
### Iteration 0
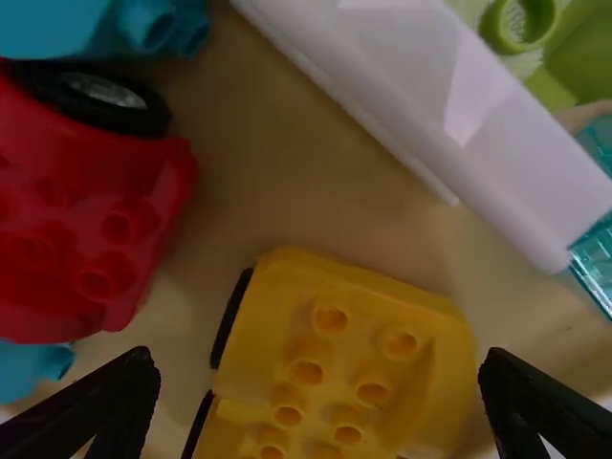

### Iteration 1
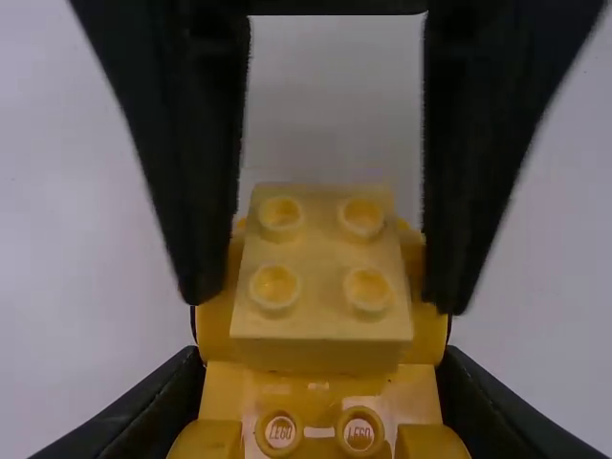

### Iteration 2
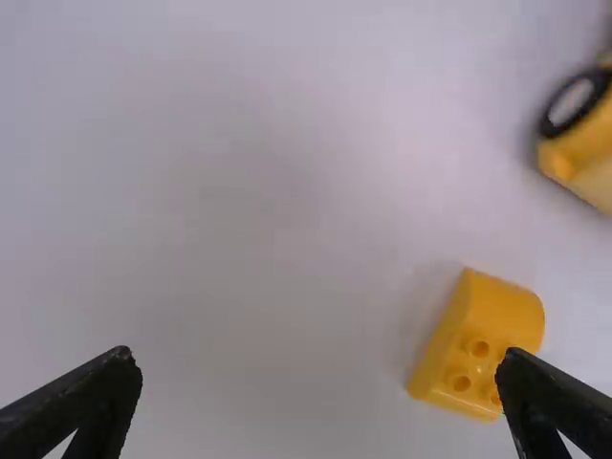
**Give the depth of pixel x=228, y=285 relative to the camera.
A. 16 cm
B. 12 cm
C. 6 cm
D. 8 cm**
A.

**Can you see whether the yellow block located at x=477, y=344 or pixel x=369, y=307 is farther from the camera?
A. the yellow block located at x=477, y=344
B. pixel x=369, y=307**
B.

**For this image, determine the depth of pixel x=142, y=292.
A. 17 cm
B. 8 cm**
A.

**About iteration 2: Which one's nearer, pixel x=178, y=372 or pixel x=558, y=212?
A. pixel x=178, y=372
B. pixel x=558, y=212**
B.

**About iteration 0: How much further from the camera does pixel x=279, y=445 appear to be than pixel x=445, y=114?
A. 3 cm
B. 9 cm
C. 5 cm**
C.

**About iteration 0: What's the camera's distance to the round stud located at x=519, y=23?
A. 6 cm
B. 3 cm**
A.

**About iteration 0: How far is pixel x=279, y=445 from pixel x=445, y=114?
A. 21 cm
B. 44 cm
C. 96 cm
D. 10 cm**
D.

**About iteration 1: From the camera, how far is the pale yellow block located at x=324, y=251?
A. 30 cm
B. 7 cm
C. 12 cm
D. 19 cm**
B.

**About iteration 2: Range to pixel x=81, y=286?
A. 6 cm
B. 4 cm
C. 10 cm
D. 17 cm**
D.

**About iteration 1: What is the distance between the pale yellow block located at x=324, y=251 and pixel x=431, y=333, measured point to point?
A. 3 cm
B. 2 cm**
A.

